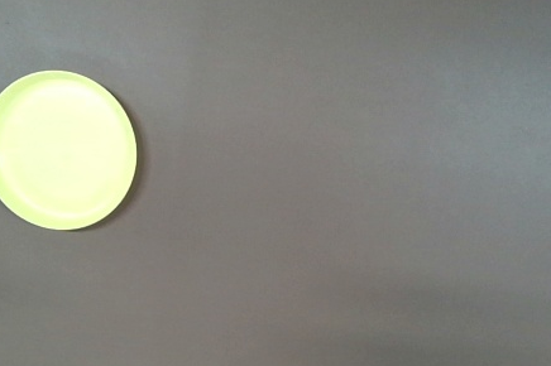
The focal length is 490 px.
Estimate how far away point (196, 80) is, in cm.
57.0
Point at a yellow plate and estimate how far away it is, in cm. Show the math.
Location: (57, 139)
Endpoints: (58, 71), (58, 229)
Size in pixels = 229 - 71 = 158 px
Physical size ≈ 18.6 cm
Distance = focal length * physical size / size in pixels = 490 * 18.6 / 158 = 57.7 cm
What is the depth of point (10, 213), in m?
0.60
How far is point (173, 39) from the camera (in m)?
0.56
